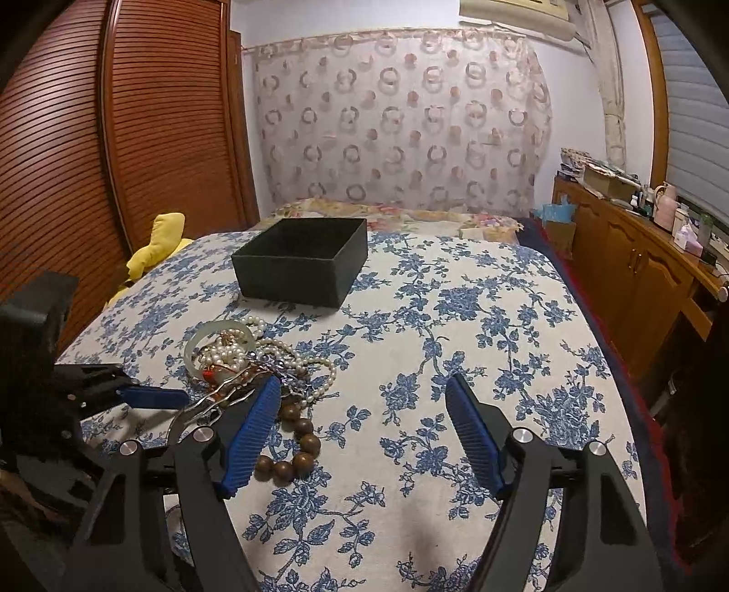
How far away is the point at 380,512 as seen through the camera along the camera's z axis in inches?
5.15

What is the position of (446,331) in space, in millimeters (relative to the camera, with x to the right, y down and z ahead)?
(78, 23, 256)

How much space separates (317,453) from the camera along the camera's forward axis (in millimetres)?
163

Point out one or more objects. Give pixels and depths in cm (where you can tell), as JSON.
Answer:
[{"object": "patterned curtain", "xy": [402, 124], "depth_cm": 173.6}, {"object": "box", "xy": [301, 264], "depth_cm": 27.0}, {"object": "wooden cabinet", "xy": [638, 264]}, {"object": "yellow plush toy", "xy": [155, 251], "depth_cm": 59.5}, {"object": "wooden slatted wardrobe", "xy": [90, 159]}]

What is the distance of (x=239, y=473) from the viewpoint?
6.5 cm

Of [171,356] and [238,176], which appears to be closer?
[171,356]

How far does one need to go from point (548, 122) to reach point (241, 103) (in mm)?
2346

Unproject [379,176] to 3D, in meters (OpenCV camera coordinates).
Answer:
(0.128, -1.016, 2.010)

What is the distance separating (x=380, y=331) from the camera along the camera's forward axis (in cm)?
26.2

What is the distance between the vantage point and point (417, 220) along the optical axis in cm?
129.9

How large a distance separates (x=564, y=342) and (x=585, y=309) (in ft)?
2.11

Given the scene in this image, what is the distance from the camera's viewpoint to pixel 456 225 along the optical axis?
1.25 meters

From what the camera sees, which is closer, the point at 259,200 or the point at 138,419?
the point at 138,419

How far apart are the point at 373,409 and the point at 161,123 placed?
1.21 m

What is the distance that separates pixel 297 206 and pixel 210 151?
57.9 cm

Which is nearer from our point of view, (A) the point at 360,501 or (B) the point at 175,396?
(A) the point at 360,501

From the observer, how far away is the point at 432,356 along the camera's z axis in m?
0.23

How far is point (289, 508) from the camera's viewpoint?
133mm
